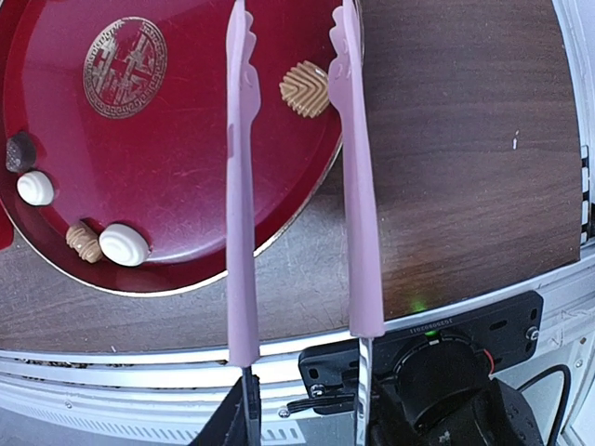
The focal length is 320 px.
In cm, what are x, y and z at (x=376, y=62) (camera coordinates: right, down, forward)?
(4.4, -9.4, 16.7)

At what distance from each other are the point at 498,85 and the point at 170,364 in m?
0.329

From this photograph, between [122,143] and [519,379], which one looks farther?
[519,379]

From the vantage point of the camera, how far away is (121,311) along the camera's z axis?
0.224m

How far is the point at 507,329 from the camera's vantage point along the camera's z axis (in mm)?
202

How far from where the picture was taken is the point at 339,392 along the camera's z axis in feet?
0.730

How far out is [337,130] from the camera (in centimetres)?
16.1

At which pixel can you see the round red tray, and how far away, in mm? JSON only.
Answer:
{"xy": [186, 138], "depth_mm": 181}

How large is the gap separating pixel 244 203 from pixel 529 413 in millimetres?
188

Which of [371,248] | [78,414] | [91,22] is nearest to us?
[371,248]

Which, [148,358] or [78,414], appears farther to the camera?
[78,414]

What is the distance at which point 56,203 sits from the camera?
197 millimetres

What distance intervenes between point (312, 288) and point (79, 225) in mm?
177

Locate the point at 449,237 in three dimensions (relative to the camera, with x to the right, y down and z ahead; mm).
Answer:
(98, 11, 195)

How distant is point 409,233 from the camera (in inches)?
7.68

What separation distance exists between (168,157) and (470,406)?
0.216 metres

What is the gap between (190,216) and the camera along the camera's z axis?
19.6 centimetres

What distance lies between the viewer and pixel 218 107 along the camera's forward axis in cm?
17.5
